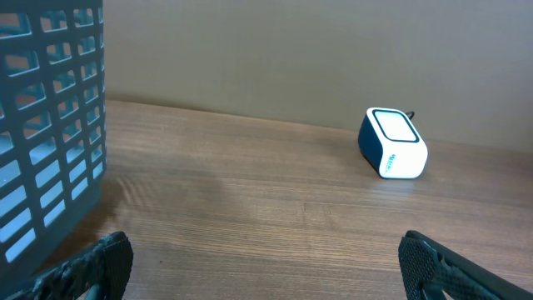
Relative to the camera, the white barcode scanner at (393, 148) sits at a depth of 45.5 cm.
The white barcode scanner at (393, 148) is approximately 11.8 cm in width.
